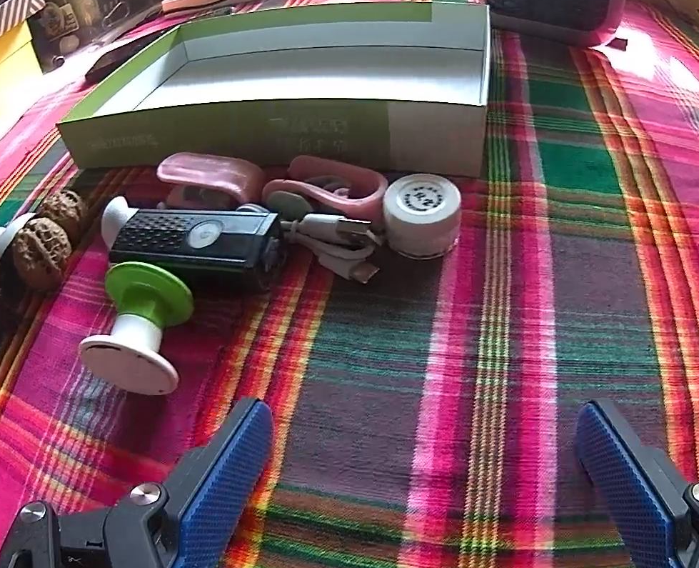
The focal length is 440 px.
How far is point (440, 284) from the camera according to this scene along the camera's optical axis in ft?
0.48

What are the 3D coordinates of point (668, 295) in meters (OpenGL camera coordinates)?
(0.113, -0.004, -0.127)

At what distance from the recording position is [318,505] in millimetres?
106

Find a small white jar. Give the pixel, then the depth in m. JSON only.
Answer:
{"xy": [423, 216], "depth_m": 0.141}

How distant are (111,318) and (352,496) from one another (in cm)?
11.7

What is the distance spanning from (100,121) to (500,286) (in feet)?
0.70

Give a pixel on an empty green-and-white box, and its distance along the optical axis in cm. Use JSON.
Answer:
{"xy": [310, 78], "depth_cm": 25.2}

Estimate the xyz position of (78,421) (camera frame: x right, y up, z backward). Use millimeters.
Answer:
(-99, -48, -131)

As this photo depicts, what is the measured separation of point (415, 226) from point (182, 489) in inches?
4.08

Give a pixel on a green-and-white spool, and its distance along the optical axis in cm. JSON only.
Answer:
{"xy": [143, 325], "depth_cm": 12.4}

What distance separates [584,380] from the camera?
0.12 metres

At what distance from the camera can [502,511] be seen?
97 mm

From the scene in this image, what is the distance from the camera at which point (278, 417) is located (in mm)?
124

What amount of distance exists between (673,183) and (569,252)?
3.21 inches

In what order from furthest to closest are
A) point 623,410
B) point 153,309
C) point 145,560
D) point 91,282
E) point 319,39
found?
point 319,39 → point 91,282 → point 153,309 → point 623,410 → point 145,560

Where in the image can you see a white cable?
(346,243)

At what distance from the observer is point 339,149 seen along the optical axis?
18.2 centimetres

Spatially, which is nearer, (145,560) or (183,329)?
(145,560)

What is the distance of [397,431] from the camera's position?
0.12 m

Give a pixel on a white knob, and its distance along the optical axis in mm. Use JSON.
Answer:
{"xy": [115, 222], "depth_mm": 161}

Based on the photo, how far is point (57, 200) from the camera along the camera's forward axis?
17.7cm

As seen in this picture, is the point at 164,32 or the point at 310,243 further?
the point at 164,32
